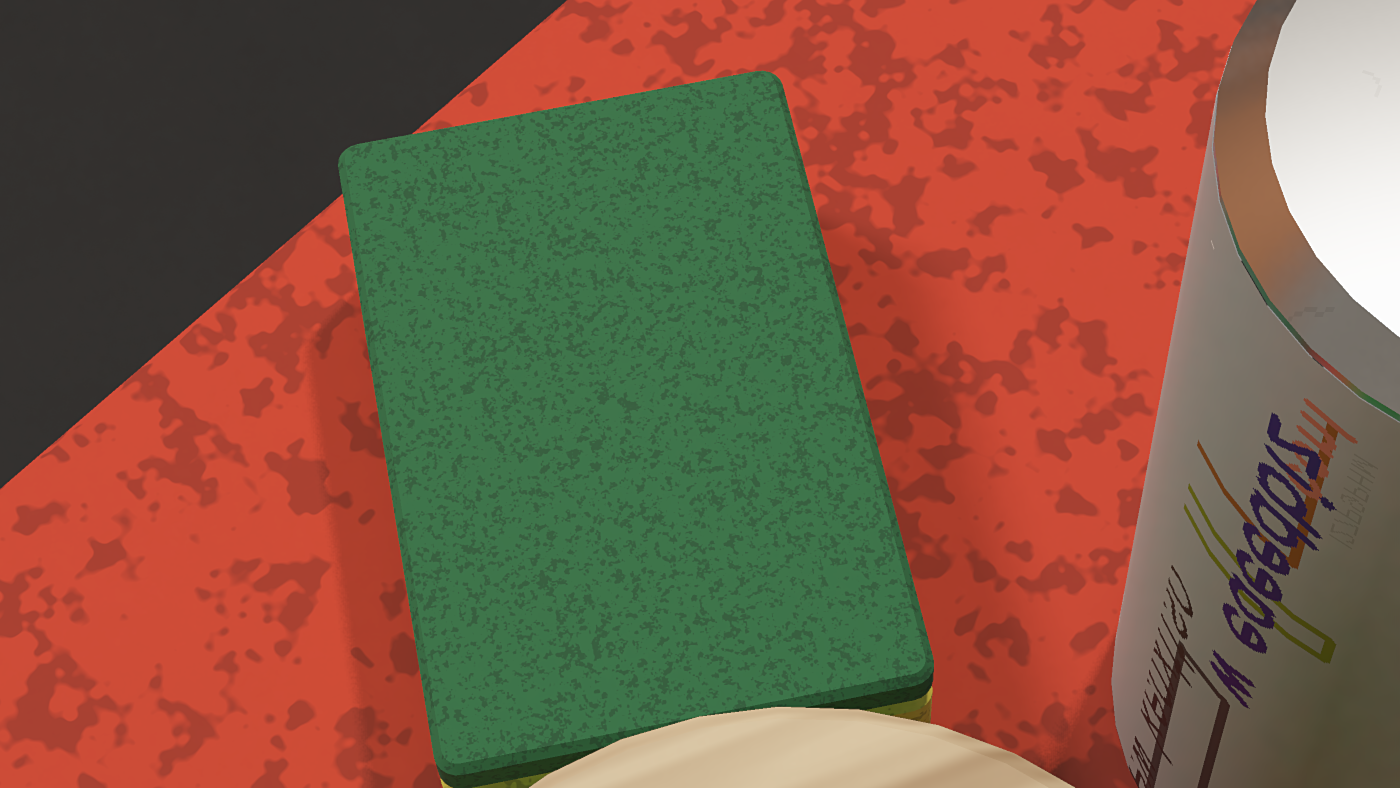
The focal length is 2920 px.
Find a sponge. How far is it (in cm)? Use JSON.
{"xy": [624, 429], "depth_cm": 34.9}
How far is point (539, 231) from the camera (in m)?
0.364
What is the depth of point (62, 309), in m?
1.356
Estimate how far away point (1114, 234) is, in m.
0.395
